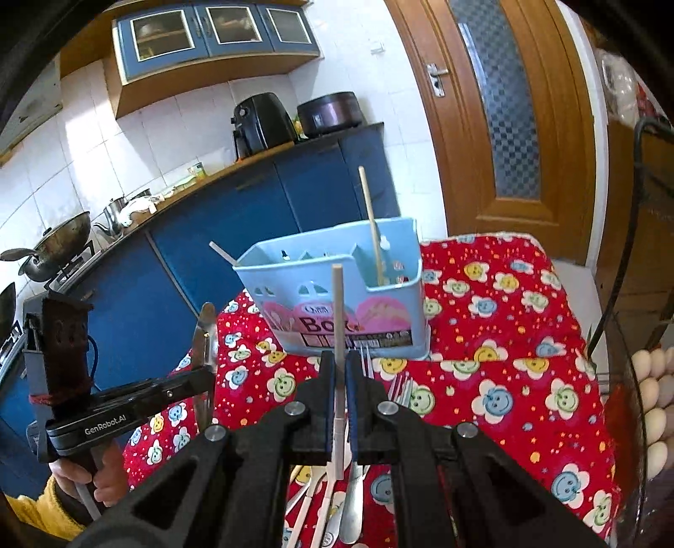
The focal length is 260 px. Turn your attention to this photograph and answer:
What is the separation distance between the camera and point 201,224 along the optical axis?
2.043 ft

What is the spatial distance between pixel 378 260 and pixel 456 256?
189 mm

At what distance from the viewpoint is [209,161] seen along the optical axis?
102.1cm

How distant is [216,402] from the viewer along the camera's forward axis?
286 millimetres

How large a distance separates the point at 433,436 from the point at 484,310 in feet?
0.877

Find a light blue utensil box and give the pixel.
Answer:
(341,290)

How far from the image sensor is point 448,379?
0.706 feet

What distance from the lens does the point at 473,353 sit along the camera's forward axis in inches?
9.59

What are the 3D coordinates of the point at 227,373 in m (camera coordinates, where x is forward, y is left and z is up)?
(0.314, 0.148, -0.108)

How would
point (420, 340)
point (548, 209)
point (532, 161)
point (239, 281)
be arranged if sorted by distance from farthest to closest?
point (548, 209), point (532, 161), point (239, 281), point (420, 340)

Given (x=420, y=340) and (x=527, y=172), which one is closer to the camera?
(x=420, y=340)

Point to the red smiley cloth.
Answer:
[505,358]

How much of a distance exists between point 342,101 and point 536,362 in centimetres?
125.7

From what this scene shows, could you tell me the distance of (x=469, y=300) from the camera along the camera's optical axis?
30.8cm

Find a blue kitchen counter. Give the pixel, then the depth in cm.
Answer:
(252,219), 75.3 cm

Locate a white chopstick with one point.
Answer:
(337, 312)

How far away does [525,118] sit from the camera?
726 mm

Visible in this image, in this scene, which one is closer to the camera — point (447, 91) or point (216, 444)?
point (216, 444)

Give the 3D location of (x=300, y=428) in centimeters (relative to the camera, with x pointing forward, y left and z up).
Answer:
(7.5, 1.2, -4.4)

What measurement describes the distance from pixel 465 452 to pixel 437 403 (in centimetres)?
16.6

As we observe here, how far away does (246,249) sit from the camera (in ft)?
2.482

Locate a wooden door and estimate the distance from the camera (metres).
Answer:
(505,126), 0.814 metres
